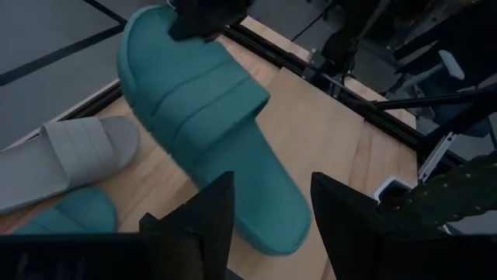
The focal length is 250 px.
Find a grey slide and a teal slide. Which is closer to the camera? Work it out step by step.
Grey slide: pixel (81, 148), depth ~ 37.5 cm
Teal slide: pixel (197, 99), depth ~ 20.7 cm
Depths: 20.7 < 37.5
Answer: teal slide
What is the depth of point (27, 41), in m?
1.609
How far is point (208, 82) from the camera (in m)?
0.222
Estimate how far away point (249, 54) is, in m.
0.766
